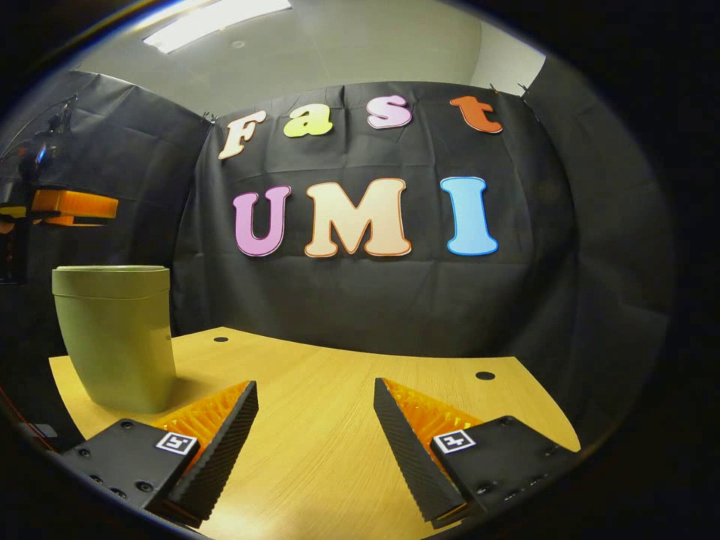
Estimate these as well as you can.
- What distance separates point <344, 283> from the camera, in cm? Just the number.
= 77.7
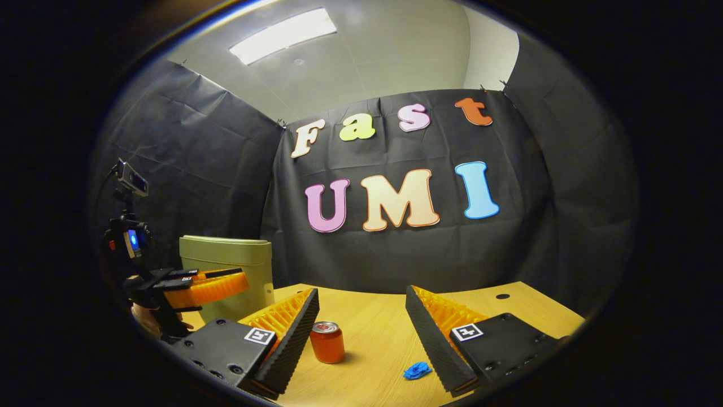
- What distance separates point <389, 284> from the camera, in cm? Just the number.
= 77.7
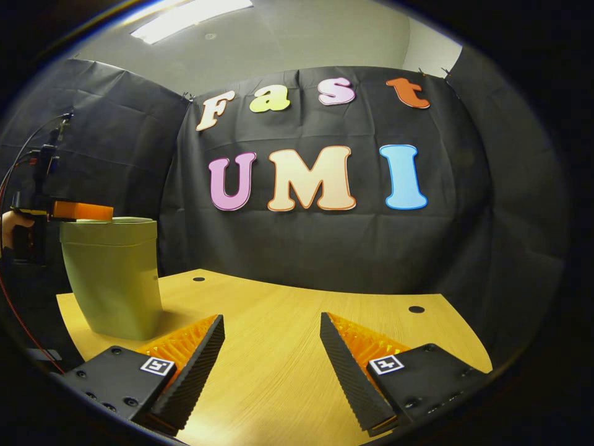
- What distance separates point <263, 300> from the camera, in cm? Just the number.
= 57.4
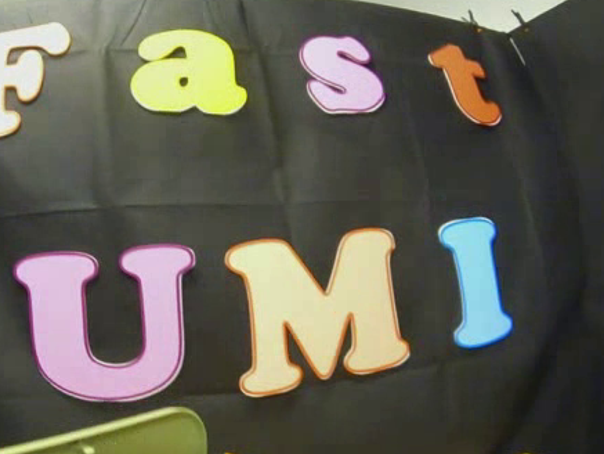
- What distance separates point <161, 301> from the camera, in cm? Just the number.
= 68.3
